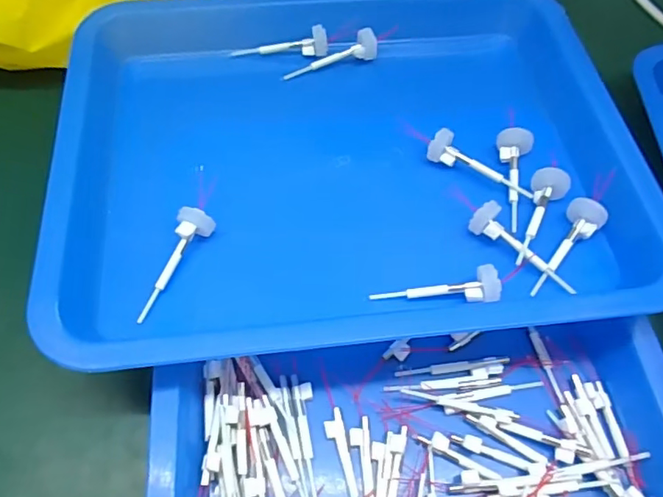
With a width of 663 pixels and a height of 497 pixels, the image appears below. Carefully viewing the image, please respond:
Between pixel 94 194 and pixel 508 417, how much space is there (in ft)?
0.84

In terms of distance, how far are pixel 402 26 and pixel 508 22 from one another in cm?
7.4

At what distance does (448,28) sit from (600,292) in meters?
0.22

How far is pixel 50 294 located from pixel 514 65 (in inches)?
12.55

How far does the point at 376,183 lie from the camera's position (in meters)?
0.34

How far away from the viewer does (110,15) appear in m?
0.36

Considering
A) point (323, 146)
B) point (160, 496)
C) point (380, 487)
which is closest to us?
point (160, 496)

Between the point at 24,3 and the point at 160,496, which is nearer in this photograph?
the point at 160,496

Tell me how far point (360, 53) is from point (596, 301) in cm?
22.2

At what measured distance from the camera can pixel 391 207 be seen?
328mm

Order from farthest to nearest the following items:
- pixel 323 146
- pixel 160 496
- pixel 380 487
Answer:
pixel 323 146
pixel 380 487
pixel 160 496

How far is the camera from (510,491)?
266 millimetres

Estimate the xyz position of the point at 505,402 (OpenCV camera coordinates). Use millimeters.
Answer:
(94, 83, 295)

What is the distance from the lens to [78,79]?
0.33 m

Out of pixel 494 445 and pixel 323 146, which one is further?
pixel 323 146

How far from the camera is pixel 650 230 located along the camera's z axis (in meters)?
0.29

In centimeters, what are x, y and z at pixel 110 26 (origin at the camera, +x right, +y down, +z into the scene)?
(-14.8, -14.8, 35.6)

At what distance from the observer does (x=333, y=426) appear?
0.936ft

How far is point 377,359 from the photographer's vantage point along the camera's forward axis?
30.4 cm

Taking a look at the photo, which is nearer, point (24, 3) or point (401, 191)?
point (401, 191)

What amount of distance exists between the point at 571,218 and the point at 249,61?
236mm

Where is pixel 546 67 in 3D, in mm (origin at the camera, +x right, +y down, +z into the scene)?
(143, -121, 363)

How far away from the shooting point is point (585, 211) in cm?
31.1
